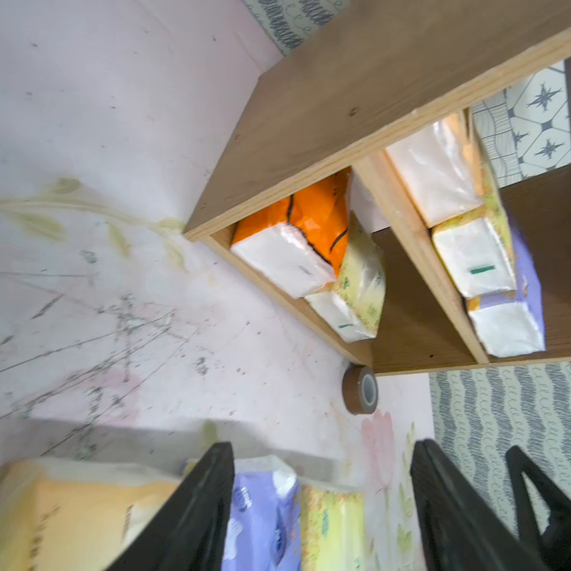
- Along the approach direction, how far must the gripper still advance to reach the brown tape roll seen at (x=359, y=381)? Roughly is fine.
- roughly 25 centimeters
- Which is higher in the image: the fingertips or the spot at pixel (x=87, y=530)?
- the fingertips
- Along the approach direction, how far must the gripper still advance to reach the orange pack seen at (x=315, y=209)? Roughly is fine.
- roughly 21 centimeters
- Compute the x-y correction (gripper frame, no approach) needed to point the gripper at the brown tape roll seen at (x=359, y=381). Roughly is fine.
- right 5 centimeters, down 21 centimeters
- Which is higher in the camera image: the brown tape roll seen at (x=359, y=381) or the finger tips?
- the brown tape roll seen at (x=359, y=381)
